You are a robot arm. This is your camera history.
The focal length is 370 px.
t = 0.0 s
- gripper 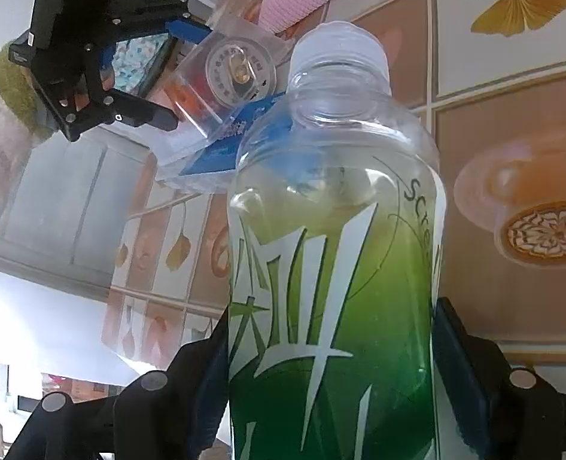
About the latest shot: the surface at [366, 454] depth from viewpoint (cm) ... 8
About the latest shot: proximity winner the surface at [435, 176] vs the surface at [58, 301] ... surface at [435, 176]
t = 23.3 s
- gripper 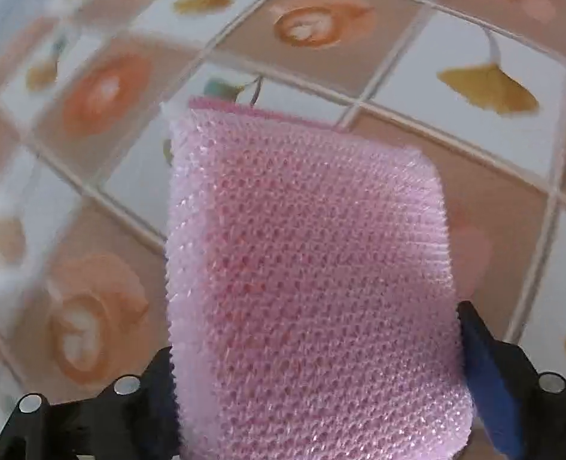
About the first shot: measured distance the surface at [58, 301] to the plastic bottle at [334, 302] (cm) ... 176
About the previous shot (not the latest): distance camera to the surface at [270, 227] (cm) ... 10
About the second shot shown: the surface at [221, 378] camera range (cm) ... 8
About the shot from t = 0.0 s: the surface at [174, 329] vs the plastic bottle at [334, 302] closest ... plastic bottle at [334, 302]
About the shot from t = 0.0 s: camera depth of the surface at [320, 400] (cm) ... 8
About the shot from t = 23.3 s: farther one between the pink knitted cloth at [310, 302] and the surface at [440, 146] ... surface at [440, 146]
